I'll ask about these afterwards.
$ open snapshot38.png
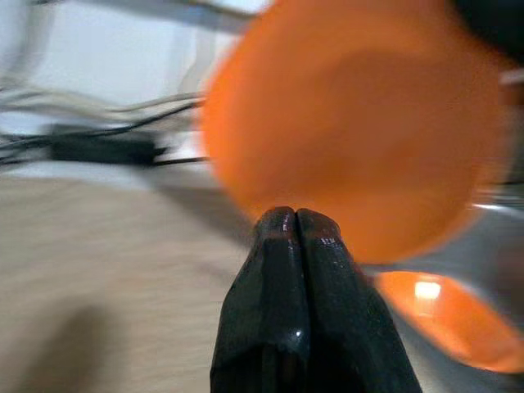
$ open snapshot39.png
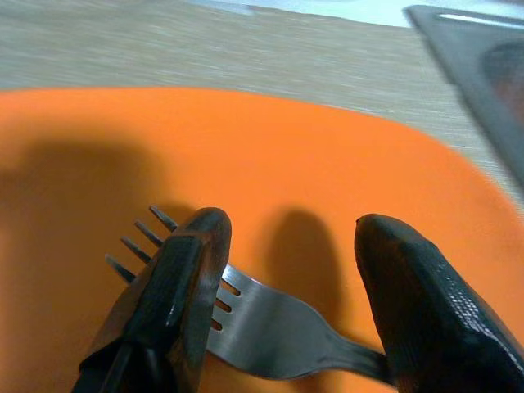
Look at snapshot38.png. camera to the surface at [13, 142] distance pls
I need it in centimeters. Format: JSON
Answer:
{"estimate_cm": 36.8}
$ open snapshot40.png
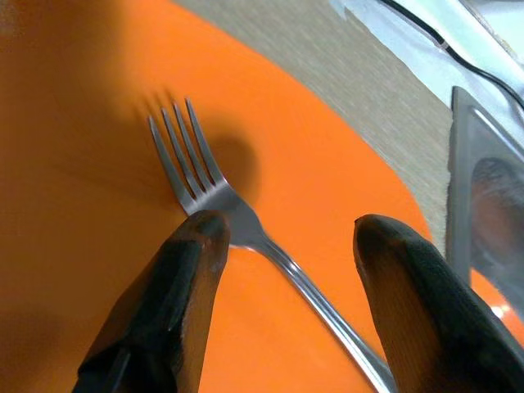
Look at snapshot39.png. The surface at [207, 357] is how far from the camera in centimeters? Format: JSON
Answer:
{"estimate_cm": 9.2}
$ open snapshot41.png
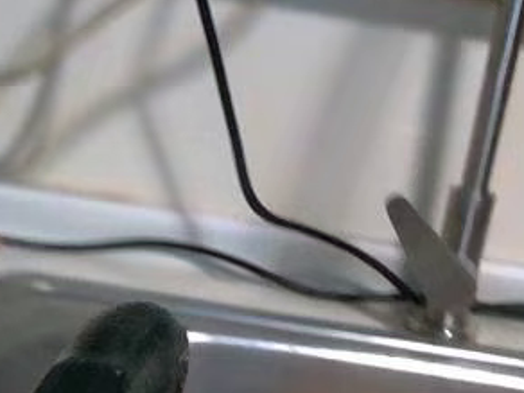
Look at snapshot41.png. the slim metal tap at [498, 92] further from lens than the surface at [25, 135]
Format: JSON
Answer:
{"estimate": false}
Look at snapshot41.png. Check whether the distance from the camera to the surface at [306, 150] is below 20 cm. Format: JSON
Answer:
{"estimate": false}
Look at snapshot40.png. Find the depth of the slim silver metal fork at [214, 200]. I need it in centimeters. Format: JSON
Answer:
{"estimate_cm": 13.9}
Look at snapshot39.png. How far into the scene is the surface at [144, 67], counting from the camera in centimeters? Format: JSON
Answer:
{"estimate_cm": 19.9}
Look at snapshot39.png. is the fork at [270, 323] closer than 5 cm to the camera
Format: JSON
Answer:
{"estimate": false}
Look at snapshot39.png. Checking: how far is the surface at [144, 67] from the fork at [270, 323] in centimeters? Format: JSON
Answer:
{"estimate_cm": 17.2}
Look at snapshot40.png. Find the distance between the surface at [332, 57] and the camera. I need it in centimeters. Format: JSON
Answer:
{"estimate_cm": 25.5}
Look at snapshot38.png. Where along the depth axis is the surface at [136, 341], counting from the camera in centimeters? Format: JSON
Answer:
{"estimate_cm": 16.5}
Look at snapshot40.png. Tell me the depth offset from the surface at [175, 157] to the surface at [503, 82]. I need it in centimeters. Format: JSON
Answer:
{"estimate_cm": 27.9}
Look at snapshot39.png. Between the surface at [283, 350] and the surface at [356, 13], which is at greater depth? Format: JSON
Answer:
{"estimate": "surface at [356, 13]"}
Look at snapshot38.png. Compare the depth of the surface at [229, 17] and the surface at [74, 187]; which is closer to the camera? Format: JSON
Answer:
{"estimate": "surface at [74, 187]"}
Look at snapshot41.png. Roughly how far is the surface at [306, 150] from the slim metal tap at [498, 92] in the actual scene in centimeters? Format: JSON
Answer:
{"estimate_cm": 13.7}
